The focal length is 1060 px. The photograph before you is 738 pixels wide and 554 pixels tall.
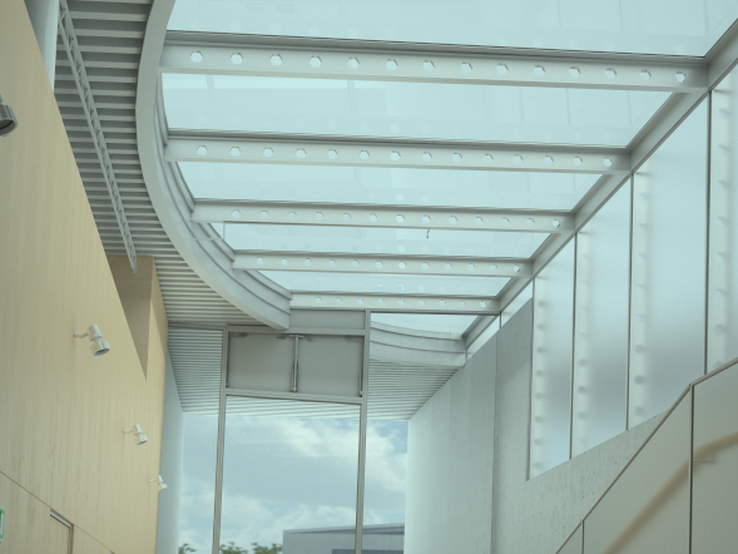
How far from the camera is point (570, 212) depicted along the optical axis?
12.7m

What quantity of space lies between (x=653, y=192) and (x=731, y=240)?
1890 millimetres

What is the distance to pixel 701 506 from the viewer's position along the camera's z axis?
190 inches

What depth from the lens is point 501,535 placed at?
46.9 ft

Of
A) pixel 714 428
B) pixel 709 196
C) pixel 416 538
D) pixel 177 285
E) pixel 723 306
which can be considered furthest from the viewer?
pixel 416 538

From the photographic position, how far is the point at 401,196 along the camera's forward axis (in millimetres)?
12155

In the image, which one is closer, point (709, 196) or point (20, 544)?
point (20, 544)

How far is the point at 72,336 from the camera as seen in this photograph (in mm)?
6575

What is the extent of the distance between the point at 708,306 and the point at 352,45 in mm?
3484

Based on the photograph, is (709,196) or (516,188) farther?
(516,188)

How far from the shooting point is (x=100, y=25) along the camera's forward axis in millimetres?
7791

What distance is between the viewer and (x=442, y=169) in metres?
11.5

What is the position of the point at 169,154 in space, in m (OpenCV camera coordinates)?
(-1.83, -1.06, 10.49)

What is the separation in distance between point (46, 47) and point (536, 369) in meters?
8.50

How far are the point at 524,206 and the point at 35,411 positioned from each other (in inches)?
315

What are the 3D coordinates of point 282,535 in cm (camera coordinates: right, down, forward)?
(-121, 351, 1447)

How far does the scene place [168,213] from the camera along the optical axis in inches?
431

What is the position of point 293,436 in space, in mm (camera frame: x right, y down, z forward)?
(-1060, 2197, 14943)

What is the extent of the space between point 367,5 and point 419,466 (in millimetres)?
7933

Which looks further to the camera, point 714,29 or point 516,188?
point 516,188

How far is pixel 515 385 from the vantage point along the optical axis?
1447cm

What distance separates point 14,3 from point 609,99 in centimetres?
629

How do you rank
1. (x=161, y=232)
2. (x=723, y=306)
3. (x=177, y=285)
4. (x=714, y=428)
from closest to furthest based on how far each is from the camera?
(x=714, y=428)
(x=723, y=306)
(x=161, y=232)
(x=177, y=285)
